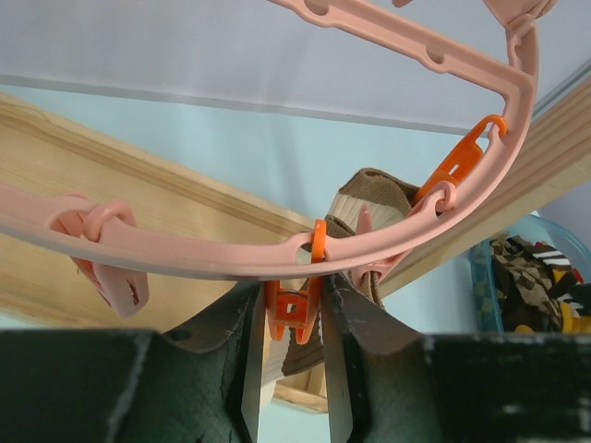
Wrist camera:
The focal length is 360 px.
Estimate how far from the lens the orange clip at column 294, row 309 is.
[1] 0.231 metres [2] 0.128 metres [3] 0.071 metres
2
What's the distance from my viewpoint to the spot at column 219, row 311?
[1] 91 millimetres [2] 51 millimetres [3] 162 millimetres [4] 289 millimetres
1
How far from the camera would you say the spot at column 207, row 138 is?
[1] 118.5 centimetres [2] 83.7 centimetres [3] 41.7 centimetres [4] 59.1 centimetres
4
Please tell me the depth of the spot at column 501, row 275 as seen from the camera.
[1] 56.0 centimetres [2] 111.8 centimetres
1
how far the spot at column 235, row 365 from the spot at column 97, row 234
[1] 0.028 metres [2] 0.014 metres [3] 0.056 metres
3
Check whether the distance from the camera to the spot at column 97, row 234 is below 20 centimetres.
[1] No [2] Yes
2
